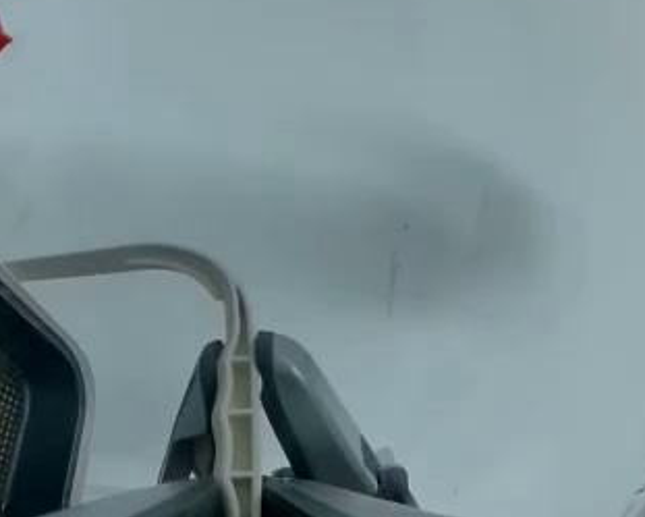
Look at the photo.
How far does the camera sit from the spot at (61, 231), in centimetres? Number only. 33.5
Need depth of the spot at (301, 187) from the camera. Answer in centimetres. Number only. 40.1
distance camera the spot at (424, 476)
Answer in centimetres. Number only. 49.2
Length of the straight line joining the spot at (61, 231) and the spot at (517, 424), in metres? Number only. 0.814
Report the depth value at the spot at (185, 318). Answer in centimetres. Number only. 38.4
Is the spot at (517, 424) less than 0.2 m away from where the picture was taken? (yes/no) No.
